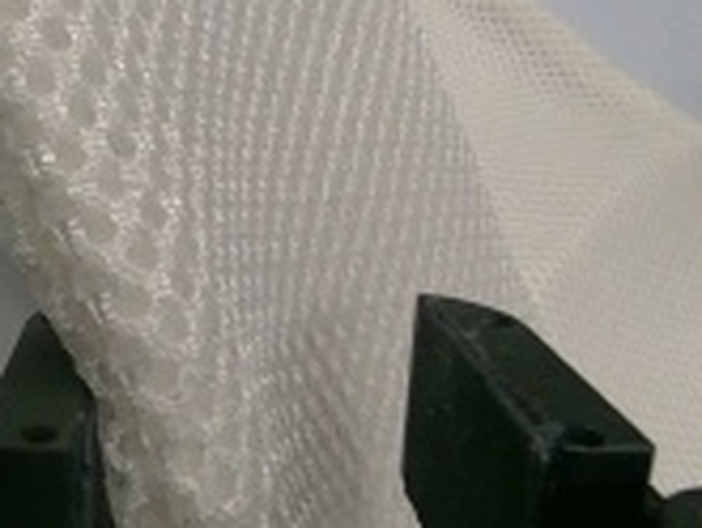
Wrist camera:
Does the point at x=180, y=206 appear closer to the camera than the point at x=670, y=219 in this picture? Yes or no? yes
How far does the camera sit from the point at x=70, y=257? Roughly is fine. 9 centimetres
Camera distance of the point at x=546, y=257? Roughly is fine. 29 centimetres
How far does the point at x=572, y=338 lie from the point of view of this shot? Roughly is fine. 28 centimetres
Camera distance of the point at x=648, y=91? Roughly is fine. 36 centimetres
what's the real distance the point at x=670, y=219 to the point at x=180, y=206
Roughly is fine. 26 centimetres
